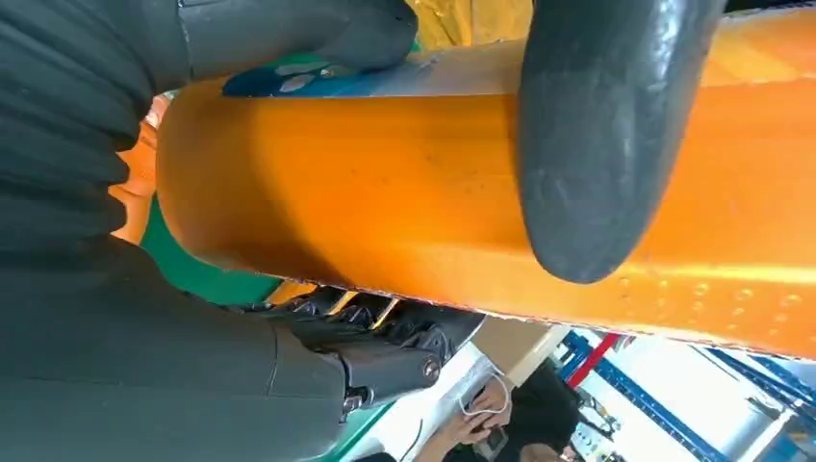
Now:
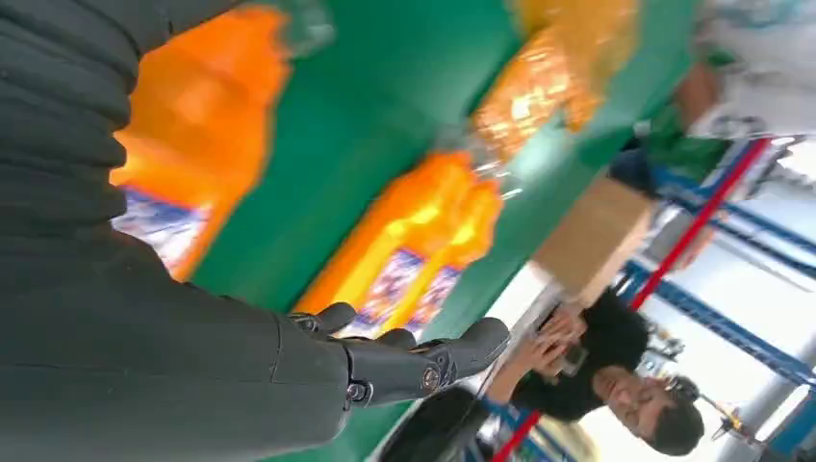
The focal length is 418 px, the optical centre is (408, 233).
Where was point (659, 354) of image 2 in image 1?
[597, 430]
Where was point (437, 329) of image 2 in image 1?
hidden
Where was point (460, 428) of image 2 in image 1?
out of view
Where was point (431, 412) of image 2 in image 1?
out of view
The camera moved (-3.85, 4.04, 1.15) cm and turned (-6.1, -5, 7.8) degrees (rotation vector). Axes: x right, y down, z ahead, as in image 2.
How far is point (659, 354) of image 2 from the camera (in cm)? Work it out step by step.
Same point in image 1: (597, 430)
Lens distortion: small
Corrected for the turn = (597, 430) rotated by (6.1, 5, -7.8) degrees = (657, 356)
Disparity in x = 657 − 659 = -2 px, too small to triangulate
Depth ≈ 447.6 cm
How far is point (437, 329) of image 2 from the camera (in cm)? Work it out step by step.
Same point in image 1: hidden, so can't triangulate
Depth ≈ 69.4 cm
